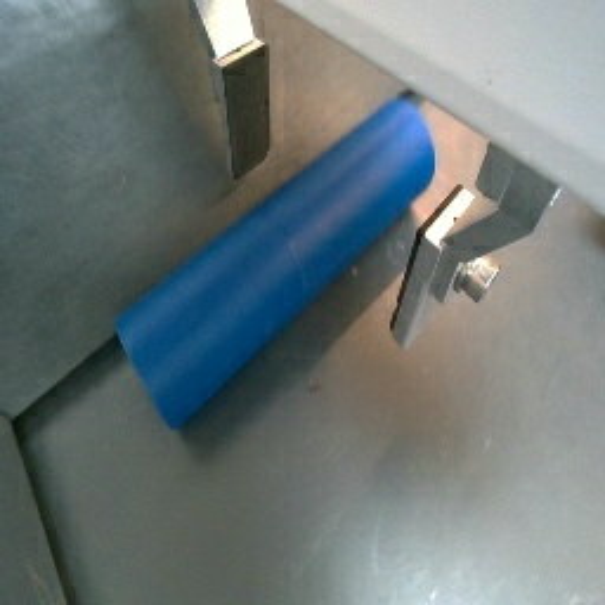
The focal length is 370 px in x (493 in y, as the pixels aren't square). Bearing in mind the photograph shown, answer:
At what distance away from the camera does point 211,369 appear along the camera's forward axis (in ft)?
0.45

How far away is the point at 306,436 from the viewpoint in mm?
151

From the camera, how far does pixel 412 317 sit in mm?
124

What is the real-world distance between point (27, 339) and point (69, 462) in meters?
0.04

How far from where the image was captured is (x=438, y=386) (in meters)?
0.16

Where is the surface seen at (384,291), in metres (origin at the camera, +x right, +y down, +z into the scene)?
(0.043, -0.005, 0.179)

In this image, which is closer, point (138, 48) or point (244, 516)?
point (244, 516)

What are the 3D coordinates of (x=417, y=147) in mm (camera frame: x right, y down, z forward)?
(56, -54, 170)

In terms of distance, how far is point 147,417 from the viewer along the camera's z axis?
0.16 meters

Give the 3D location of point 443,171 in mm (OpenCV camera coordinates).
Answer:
(85, -58, 213)

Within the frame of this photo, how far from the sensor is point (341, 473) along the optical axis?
144 millimetres

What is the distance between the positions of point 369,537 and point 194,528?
0.07 meters

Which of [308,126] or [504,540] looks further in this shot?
[308,126]

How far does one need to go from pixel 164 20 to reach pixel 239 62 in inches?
2.09

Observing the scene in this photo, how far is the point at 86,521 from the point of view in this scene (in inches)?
5.53

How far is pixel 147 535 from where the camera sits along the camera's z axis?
0.451 feet

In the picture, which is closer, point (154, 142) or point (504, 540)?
point (504, 540)

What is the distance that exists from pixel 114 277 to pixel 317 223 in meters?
0.09

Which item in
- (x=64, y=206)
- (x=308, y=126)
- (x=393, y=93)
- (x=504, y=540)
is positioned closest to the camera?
(x=504, y=540)

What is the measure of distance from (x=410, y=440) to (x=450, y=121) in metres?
0.16

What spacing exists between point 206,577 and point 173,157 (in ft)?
0.44

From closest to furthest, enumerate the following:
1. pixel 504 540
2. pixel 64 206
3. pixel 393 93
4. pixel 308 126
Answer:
pixel 504 540 → pixel 64 206 → pixel 308 126 → pixel 393 93

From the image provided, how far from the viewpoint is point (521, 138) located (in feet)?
0.20
